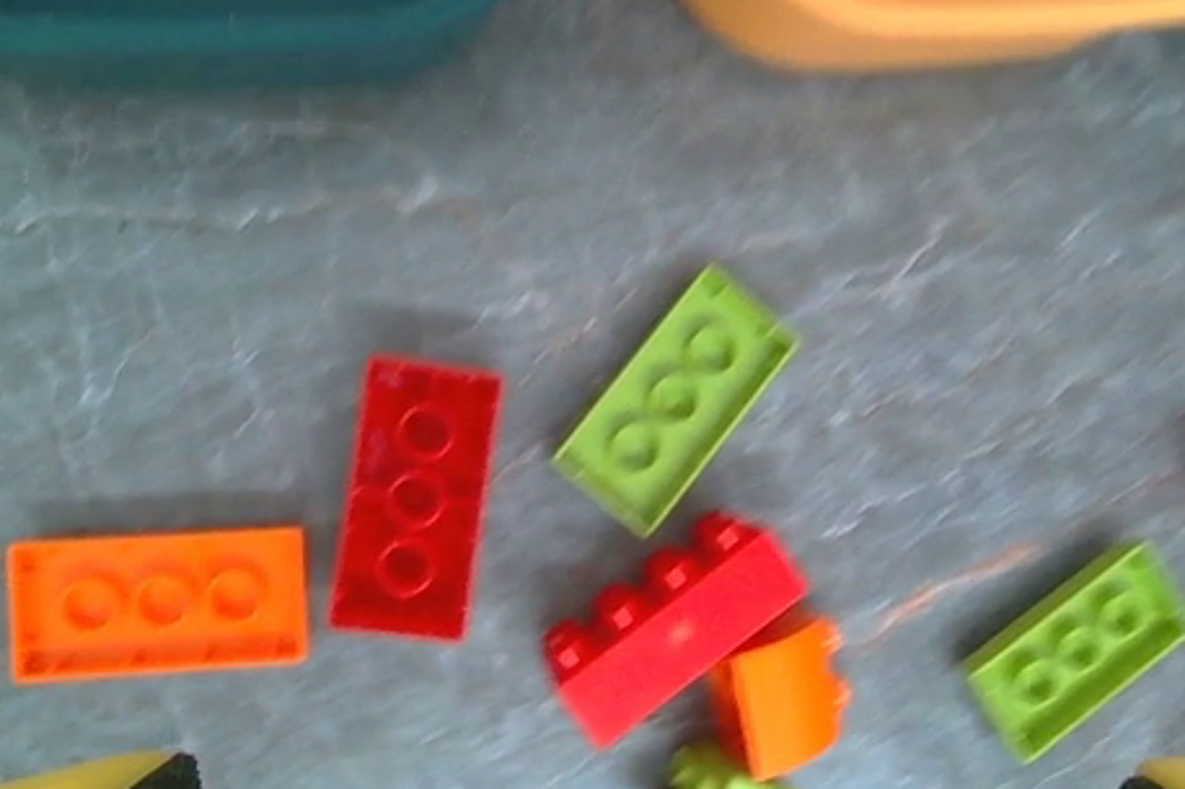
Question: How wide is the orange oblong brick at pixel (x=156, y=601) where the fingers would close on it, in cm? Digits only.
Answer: 3.2

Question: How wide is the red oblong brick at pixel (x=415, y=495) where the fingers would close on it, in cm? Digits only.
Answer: 3.1

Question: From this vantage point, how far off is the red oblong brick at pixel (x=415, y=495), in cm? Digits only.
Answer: 23.8

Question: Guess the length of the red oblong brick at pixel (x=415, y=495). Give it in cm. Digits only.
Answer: 6.3

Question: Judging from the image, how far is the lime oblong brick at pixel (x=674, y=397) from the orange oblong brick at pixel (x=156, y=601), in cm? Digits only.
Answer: 13.3

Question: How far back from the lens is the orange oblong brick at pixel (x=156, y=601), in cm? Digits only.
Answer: 23.5

